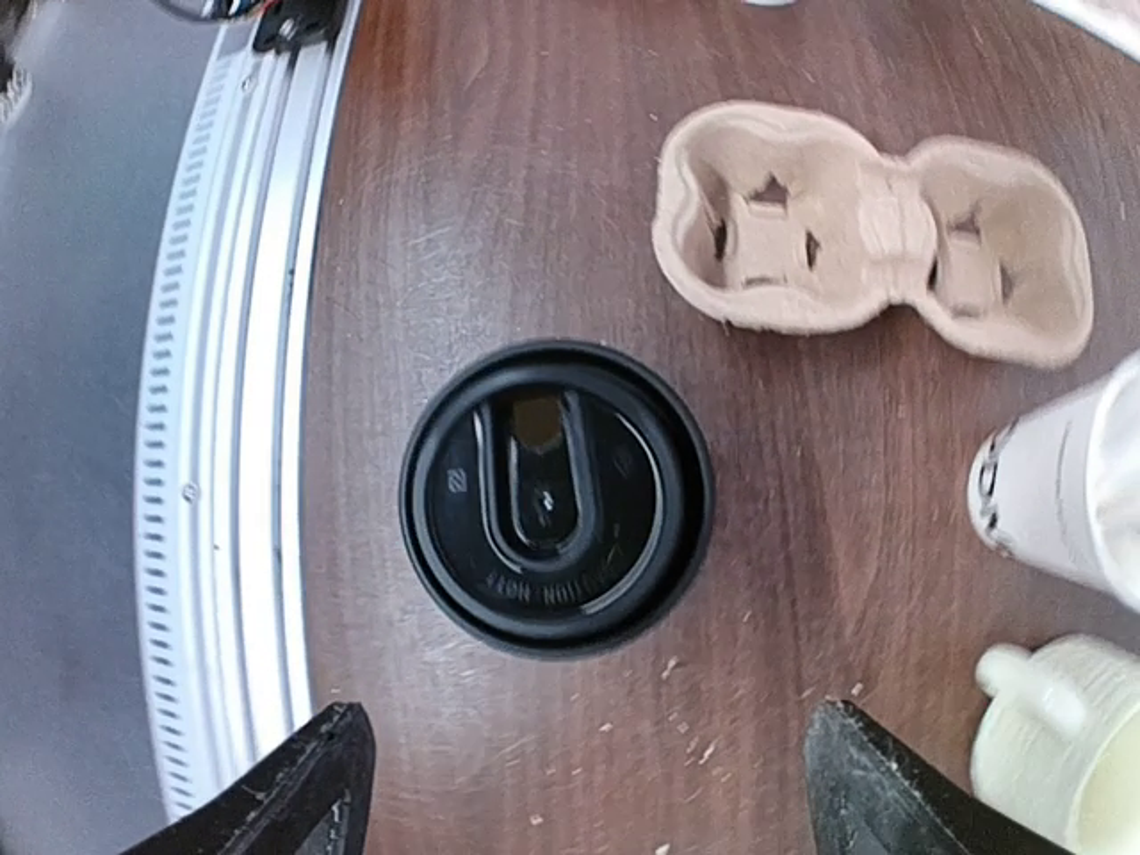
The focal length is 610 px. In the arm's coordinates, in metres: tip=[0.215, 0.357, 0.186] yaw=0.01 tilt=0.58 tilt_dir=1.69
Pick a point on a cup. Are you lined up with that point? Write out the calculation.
Cup: pixel (1055, 761)
Spot straight below the gripper: (605, 664)
Gap right in the image ≈ 0.184 m
Gap up in the image ≈ -0.075 m
Image right, in the arm's axes = (cos(yaw), sin(yaw)) = (cos(0.01), sin(0.01)) = (1.000, 0.010)
Image up, in the arm's axes = (-sin(yaw), cos(yaw)) = (-0.010, 1.000)
Move = gap right · image right + gap up · image up = 0.184 · (1.000, 0.010) + (-0.075) · (-0.010, 1.000) = (0.185, -0.073) m
New position = tip + move = (0.215, 0.357) + (0.185, -0.073) = (0.400, 0.284) m
Distance to move = √(0.185² + (-0.073)²) = 0.199 m
Lined up (within 0.02 m)? 0.199 ≥ 0.02, so no
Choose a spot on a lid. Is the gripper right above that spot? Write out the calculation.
Lid: pixel (556, 481)
Spot straight below the gripper: (605, 664)
Gap right in the image ≈ -0.012 m
Gap up in the image ≈ 0.048 m
Image right, in the arm's axes = (cos(yaw), sin(yaw)) = (cos(0.01), sin(0.01)) = (1.000, 0.010)
Image up, in the arm's axes = (-sin(yaw), cos(yaw)) = (-0.010, 1.000)
Move = gap right · image right + gap up · image up = -0.012 · (1.000, 0.010) + 0.048 · (-0.010, 1.000) = (-0.012, 0.048) m
New position = tip + move = (0.215, 0.357) + (-0.012, 0.048) = (0.203, 0.405) m
Distance to move = √((-0.012)² + 0.048²) = 0.049 m
Lined up (within 0.02 m)? 0.049 ≥ 0.02, so no
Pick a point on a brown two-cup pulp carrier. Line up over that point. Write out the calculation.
Brown two-cup pulp carrier: pixel (789, 230)
Spot straight below the gripper: (605, 664)
Gap right in the image ≈ 0.090 m
Gap up in the image ≈ 0.173 m
Image right, in the arm's axes = (cos(yaw), sin(yaw)) = (cos(0.01), sin(0.01)) = (1.000, 0.010)
Image up, in the arm's axes = (-sin(yaw), cos(yaw)) = (-0.010, 1.000)
Move = gap right · image right + gap up · image up = 0.090 · (1.000, 0.010) + 0.173 · (-0.010, 1.000) = (0.088, 0.174) m
New position = tip + move = (0.215, 0.357) + (0.088, 0.174) = (0.303, 0.531) m
Distance to move = √(0.088² + 0.174²) = 0.195 m
Already lined up (within 0.02 m)? 0.195 ≥ 0.02, so no
